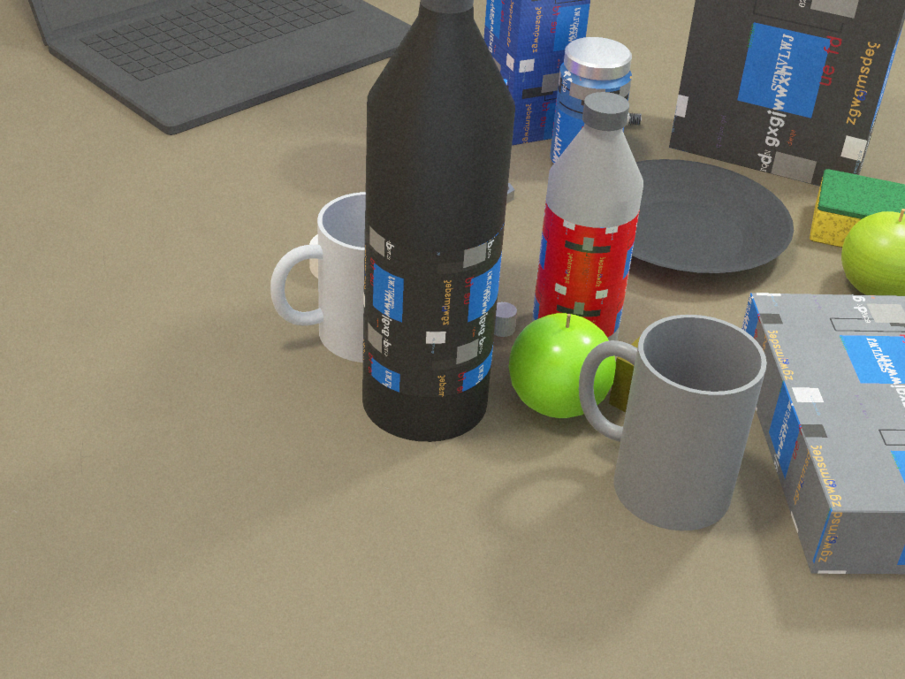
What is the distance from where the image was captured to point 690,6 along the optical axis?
1.471 m

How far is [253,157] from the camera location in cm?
115.9

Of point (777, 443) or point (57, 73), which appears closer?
point (777, 443)

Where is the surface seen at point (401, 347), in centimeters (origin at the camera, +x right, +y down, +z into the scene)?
(-3.3, 0.5, 83.4)

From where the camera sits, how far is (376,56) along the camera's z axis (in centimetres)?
131.2

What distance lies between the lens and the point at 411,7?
4.685ft

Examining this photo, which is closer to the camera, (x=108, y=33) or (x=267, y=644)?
(x=267, y=644)

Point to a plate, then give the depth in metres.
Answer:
(707,218), 1.113 metres

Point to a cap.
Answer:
[505, 319]

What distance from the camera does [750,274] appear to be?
1058mm

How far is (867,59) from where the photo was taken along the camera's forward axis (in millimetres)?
1092

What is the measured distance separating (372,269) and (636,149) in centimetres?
46.7

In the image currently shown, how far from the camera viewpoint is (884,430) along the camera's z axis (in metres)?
0.831

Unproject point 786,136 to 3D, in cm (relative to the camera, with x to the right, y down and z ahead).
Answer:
(29.7, -18.1, 116.0)

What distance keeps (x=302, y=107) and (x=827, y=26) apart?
1.579ft

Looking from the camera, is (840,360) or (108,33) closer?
(840,360)

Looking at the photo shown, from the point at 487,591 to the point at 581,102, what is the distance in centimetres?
49.3

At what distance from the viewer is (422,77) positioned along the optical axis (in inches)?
28.83

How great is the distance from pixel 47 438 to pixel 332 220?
0.247m
